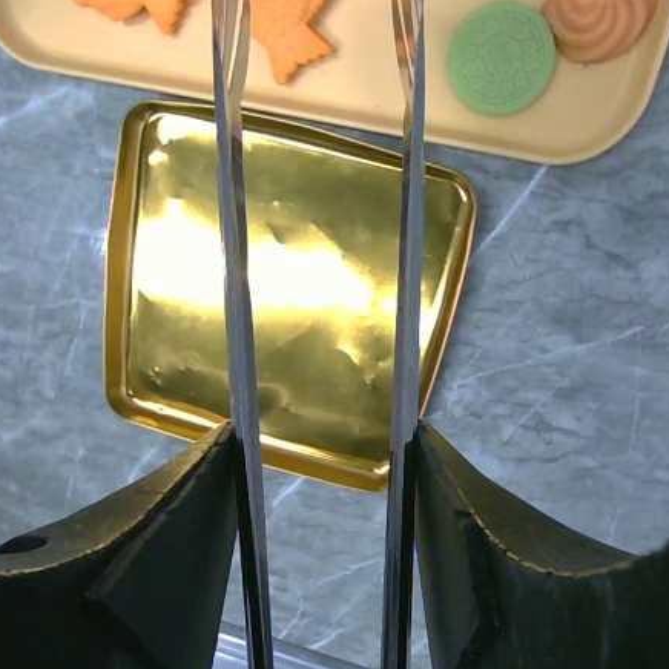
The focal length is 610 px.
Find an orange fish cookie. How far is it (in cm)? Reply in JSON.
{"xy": [284, 34], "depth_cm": 25.9}
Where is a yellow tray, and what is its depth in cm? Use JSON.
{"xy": [322, 189], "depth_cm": 29.1}
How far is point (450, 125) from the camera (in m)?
0.268
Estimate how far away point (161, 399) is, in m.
0.351
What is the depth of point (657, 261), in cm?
27.5
